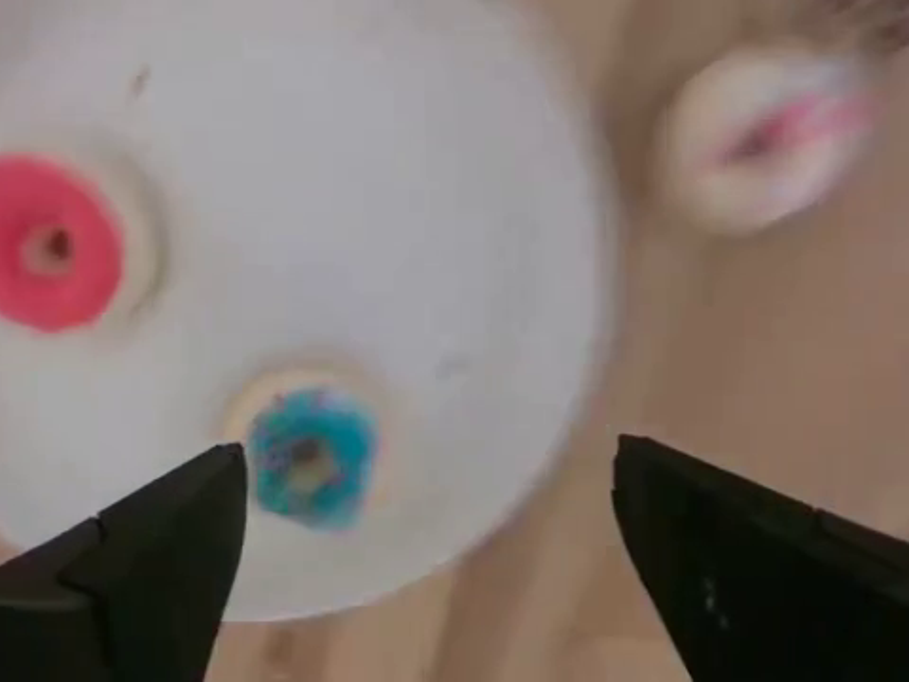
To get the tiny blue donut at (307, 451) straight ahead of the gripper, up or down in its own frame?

down

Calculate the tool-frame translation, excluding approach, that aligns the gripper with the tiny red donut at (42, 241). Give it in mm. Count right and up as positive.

-92, 28

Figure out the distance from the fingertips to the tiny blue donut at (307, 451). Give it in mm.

69

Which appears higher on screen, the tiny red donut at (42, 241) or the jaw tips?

the tiny red donut at (42, 241)

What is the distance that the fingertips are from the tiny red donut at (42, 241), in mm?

111

